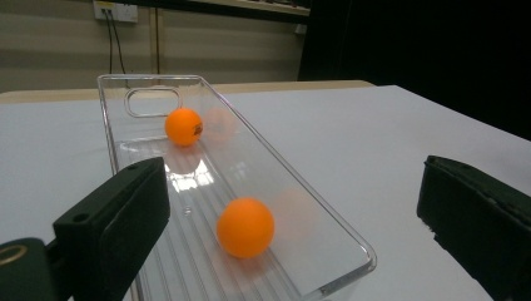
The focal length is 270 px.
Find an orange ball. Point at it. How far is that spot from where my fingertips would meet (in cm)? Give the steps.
Where the fingertips would meet: at (288, 168), depth ≈ 11.4 cm
Orange ball: at (246, 222), depth ≈ 17.8 cm
Ahead = object depth − fingertip depth = 17.8 − 11.4 = 6.4 cm
Right of the fingertips ≈ -2.2 cm
Down from the fingertips ≈ 4.0 cm
Distance = √(ahead² + right² + down²) = √(6.4² + (-2.2)² + 4.0²) = 7.9 cm
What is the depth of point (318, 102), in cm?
49.8
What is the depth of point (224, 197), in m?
0.248
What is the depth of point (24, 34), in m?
1.123
